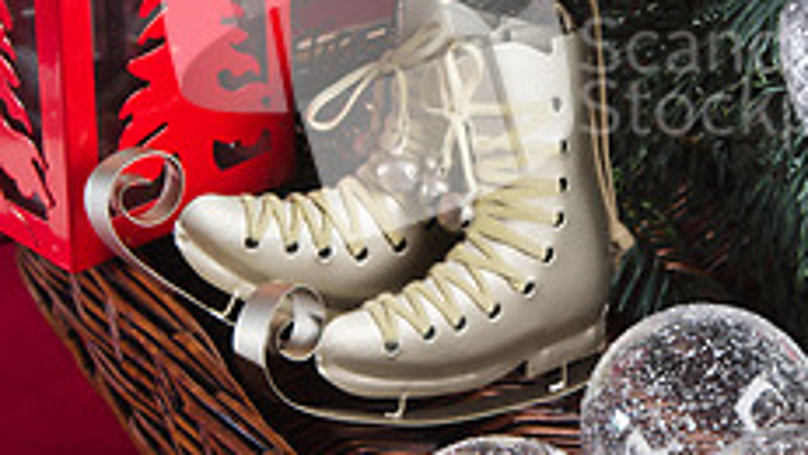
Operator: how long is the skate boot at x=501, y=246 actually, not in the image
Robot: 11.3 centimetres
